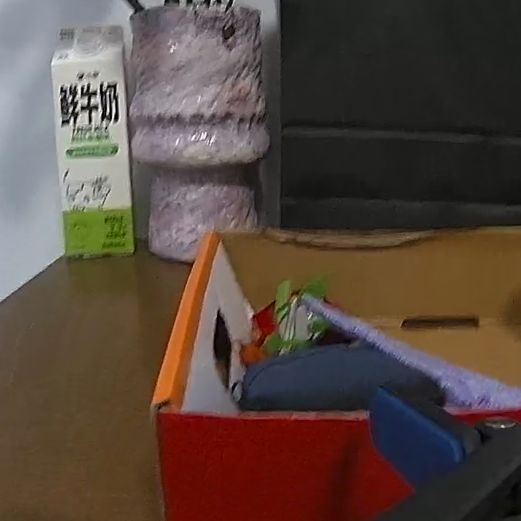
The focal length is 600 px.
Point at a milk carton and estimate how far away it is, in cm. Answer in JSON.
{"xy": [92, 141], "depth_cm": 58.3}
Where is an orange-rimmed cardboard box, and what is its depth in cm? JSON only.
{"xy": [242, 479], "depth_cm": 18.5}
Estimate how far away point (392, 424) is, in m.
0.124
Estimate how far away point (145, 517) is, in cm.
23.2
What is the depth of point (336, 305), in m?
0.403
